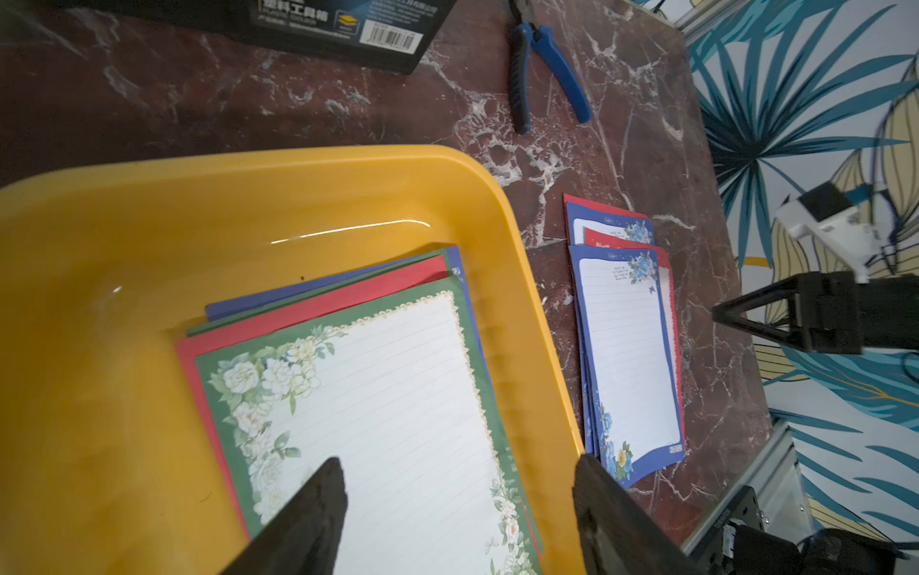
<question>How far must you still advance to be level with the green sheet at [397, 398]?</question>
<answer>10.7 cm</answer>
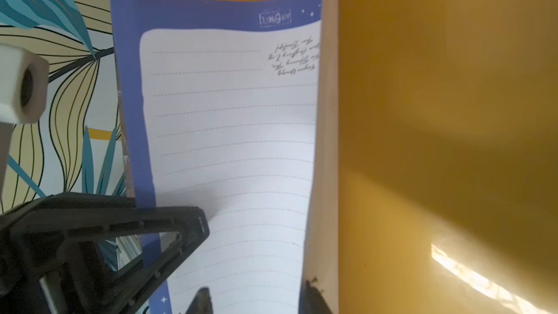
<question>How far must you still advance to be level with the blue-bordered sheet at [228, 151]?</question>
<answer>7.6 cm</answer>
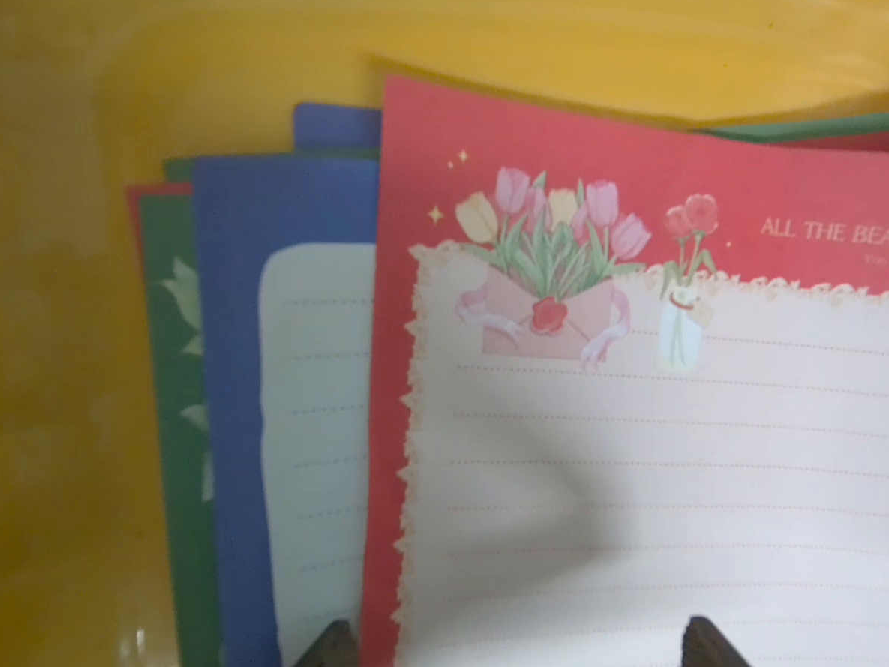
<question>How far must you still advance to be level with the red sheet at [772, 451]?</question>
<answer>2.7 cm</answer>
